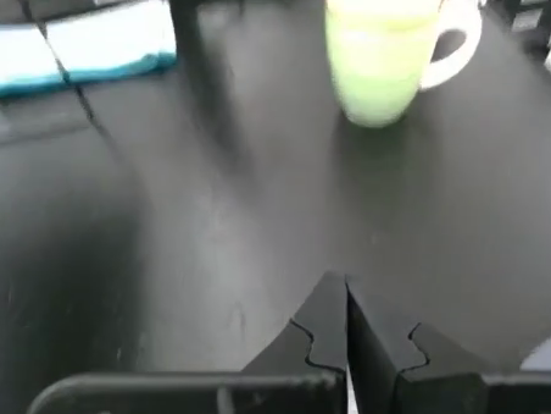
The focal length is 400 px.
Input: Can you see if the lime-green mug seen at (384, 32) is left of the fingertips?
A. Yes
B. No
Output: B
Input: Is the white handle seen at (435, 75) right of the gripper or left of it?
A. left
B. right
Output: B
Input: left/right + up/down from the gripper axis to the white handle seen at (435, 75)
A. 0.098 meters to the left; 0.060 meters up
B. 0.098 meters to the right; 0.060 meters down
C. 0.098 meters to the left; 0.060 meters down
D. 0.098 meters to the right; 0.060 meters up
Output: D
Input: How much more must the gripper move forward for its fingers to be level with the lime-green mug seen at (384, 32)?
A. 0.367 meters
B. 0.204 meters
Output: B
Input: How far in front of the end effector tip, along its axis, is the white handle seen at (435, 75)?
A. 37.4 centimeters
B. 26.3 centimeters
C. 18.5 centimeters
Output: B
